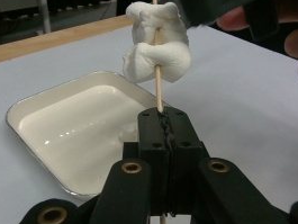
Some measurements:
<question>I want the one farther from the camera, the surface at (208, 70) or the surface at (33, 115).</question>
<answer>surface at (208, 70)</answer>
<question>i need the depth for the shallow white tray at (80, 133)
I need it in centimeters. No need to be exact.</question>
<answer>26</answer>
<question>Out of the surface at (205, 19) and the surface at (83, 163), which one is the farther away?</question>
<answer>surface at (83, 163)</answer>
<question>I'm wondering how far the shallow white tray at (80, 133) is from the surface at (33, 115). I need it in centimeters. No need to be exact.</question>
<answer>6</answer>
